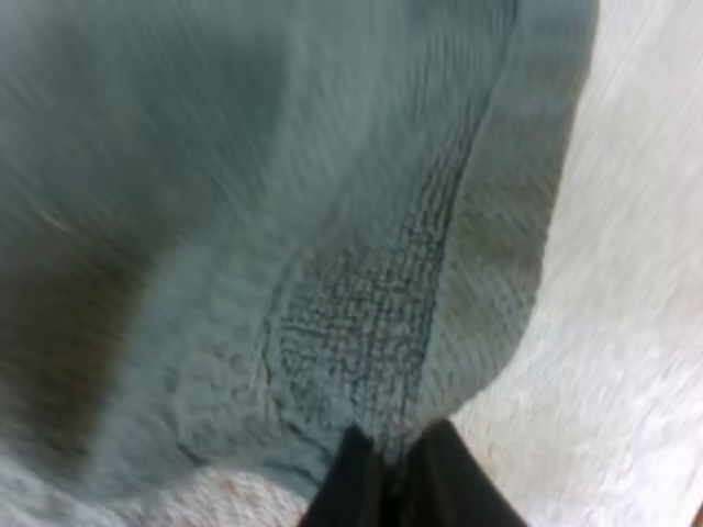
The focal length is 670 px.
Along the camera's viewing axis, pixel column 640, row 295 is 19.5 cm out.
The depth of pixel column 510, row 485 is 19.2 cm.
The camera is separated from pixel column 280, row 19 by 13.3 cm.
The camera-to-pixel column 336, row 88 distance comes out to 13.5 cm.
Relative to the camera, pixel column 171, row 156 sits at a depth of 13.3 cm.
